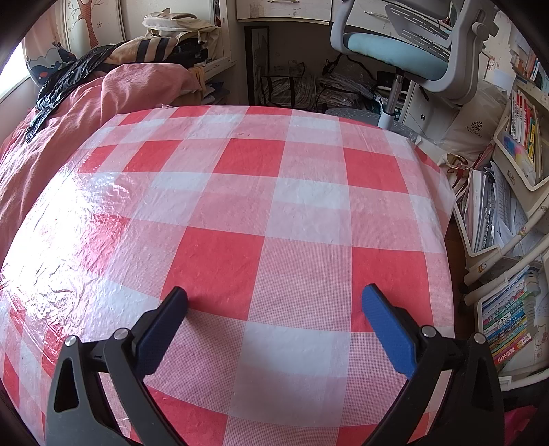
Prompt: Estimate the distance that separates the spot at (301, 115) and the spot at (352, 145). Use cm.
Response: 6.6cm

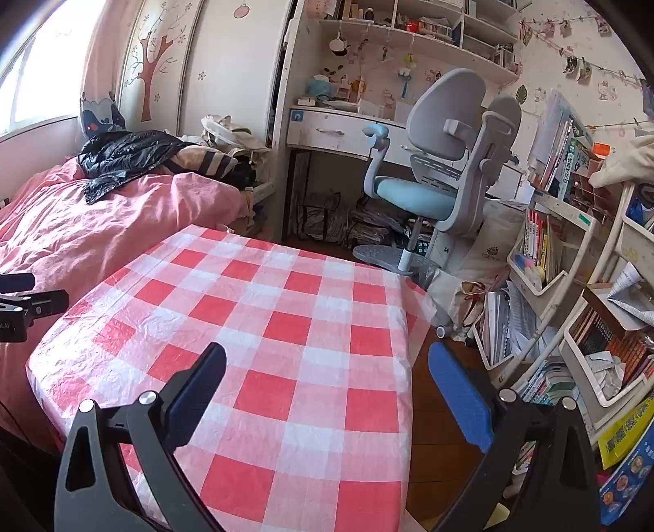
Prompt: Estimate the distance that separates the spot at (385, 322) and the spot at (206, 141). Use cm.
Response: 93.0cm

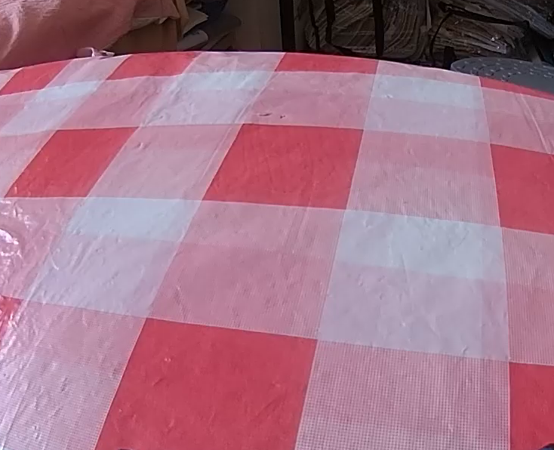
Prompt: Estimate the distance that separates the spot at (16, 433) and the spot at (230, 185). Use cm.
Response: 10.4cm

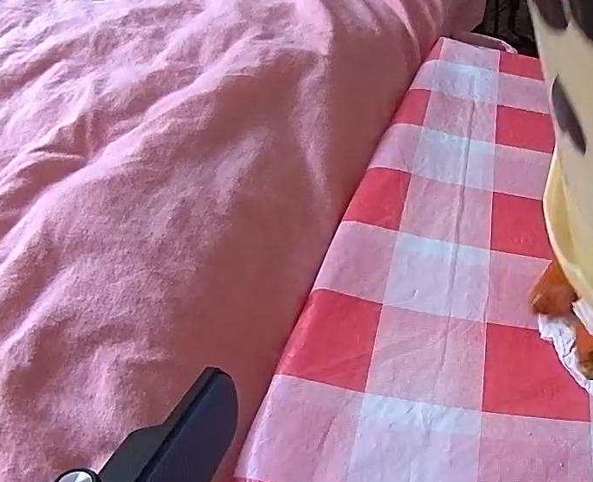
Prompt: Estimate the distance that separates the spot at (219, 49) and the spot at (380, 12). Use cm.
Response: 18.8cm

